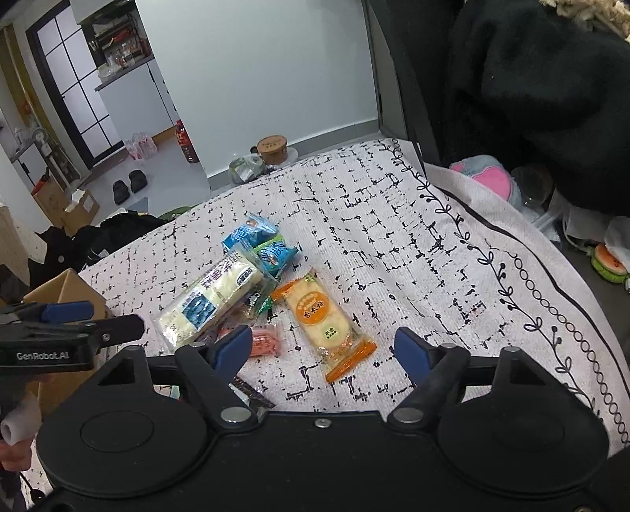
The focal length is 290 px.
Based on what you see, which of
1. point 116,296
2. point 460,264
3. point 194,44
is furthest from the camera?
point 194,44

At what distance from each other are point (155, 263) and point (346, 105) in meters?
1.249

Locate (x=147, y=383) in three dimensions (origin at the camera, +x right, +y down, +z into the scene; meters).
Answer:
(-0.046, 0.032, 0.062)

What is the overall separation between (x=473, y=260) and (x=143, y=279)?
42.3 centimetres

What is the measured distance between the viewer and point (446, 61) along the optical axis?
0.919 ft

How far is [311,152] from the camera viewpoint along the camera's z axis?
55.48 inches

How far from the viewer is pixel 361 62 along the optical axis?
3.785 ft

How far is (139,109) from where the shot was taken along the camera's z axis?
6.028 ft

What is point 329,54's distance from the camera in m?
1.093

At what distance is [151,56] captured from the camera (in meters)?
1.588

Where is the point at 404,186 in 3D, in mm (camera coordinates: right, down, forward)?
(97, -87, 334)

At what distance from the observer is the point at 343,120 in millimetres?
1362

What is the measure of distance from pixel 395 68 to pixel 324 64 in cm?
104.9

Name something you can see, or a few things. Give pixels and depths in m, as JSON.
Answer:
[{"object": "small pink sweet wrapper", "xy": [265, 341], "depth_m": 0.250}]

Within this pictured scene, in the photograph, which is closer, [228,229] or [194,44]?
[228,229]

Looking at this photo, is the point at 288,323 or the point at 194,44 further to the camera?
the point at 194,44

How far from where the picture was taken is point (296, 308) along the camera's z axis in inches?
10.18

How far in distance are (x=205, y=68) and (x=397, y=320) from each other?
1.268 metres
